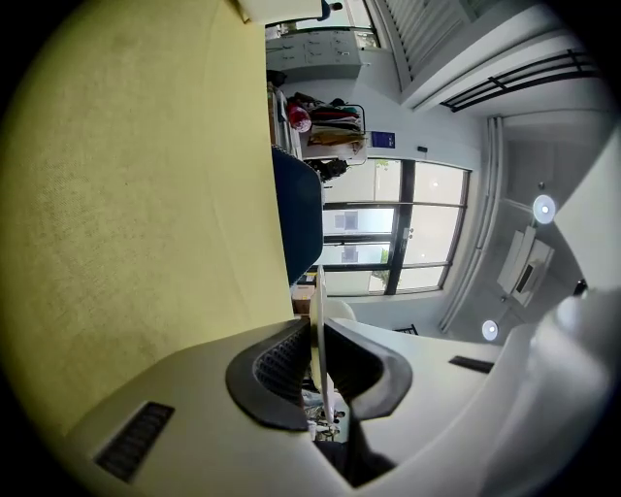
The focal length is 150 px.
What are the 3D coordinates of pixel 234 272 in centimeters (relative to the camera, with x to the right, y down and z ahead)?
(-9.7, 3.1, 16.8)

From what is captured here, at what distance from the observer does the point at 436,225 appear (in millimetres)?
3053

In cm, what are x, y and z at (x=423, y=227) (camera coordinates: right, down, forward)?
(274.1, -49.3, 310.7)

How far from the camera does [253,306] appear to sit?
8.09 inches

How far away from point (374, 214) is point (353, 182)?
85.1 centimetres

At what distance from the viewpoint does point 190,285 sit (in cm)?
11.1

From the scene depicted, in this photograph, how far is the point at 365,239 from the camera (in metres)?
3.378

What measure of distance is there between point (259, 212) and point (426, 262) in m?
4.647

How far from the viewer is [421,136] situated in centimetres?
204.5

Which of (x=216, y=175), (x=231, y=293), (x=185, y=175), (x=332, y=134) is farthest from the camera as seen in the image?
(x=332, y=134)

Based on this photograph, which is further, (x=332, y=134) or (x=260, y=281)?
(x=332, y=134)

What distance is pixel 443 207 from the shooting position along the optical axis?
283.5cm

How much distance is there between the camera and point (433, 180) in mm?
2622

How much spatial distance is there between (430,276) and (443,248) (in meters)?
0.946

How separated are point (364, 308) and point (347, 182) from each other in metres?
3.298

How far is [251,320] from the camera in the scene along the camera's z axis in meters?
0.197

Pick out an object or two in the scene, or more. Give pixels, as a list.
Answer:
- table (126,175)
